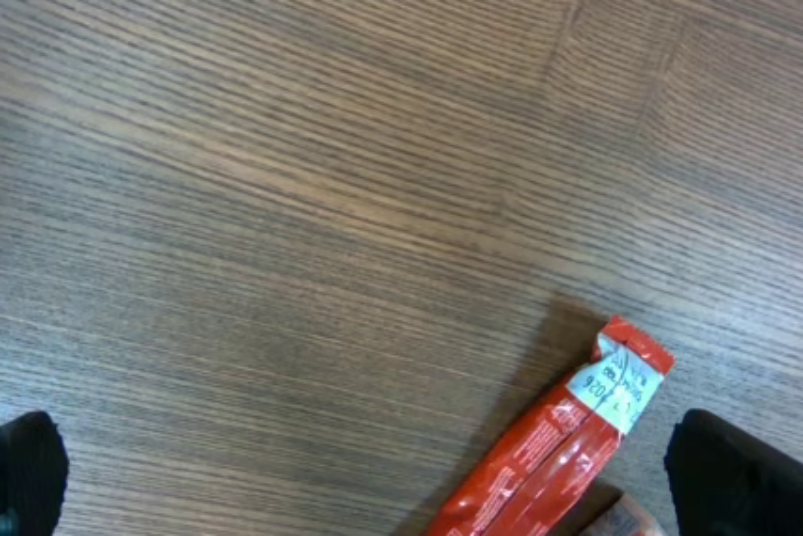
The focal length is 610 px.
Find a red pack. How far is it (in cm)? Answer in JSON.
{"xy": [521, 489], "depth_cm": 19.8}
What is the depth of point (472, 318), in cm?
20.1
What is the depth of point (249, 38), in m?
0.178
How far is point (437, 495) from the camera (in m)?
0.207
